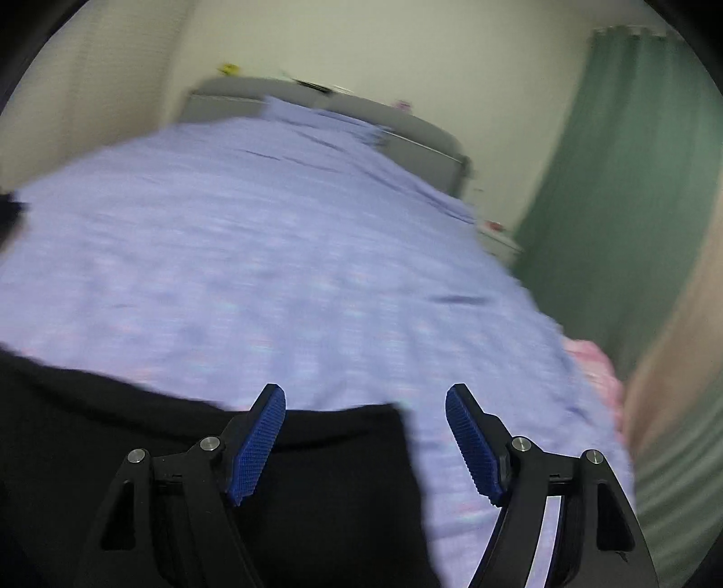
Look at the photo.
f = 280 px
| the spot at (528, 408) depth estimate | 0.335 metres |
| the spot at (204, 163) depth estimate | 0.639 metres |
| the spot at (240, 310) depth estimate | 0.299 metres |
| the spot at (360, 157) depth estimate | 1.099 metres |
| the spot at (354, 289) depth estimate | 0.404 metres |
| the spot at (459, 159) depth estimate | 1.489 metres |
